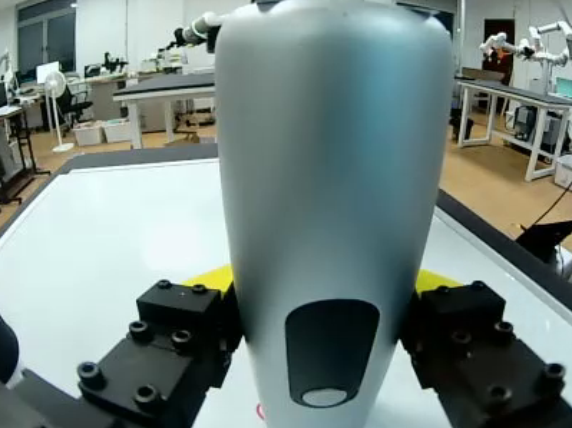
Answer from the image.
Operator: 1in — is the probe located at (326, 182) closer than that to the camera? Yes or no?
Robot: no
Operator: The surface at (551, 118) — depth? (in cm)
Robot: 223.3cm
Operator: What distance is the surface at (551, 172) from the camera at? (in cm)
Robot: 212.3cm
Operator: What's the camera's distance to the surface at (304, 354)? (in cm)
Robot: 8.4cm
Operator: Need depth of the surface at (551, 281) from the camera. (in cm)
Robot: 20.8cm
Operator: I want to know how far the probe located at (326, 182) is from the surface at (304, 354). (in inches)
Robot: 2.1in
